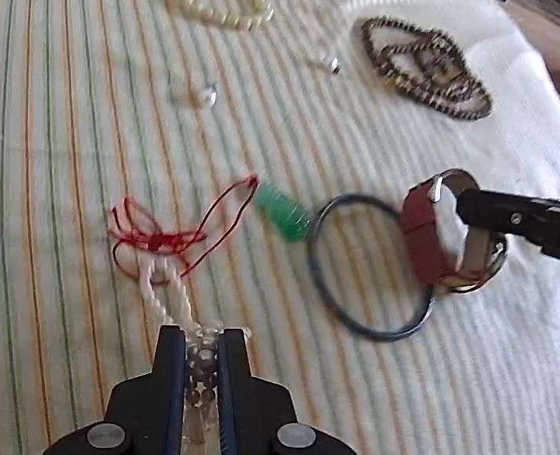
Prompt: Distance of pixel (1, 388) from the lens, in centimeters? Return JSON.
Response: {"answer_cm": 12.7}

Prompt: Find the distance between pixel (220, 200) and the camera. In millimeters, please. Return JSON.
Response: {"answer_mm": 195}

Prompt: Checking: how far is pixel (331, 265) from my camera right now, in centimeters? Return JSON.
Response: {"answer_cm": 20.7}

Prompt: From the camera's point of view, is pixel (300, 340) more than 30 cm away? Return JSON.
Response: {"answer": false}

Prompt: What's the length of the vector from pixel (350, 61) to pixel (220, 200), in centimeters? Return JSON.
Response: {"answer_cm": 14.4}

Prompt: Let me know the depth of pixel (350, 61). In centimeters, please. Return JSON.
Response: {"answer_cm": 28.3}

